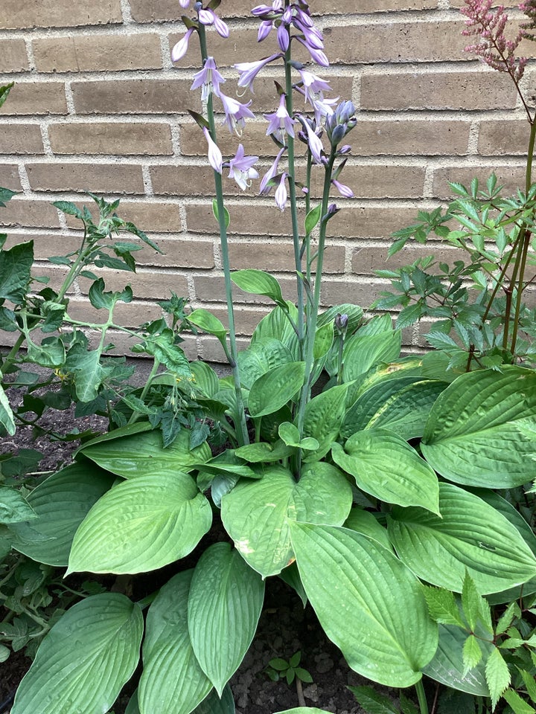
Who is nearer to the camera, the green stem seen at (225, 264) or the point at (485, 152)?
green stem seen at (225, 264)

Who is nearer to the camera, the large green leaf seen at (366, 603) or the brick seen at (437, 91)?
large green leaf

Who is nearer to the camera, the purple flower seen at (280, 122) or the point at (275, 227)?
purple flower seen at (280, 122)

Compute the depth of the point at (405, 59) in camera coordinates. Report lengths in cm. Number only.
100.4

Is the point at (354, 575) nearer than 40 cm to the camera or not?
no

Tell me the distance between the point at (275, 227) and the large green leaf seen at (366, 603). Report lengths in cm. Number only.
67.2

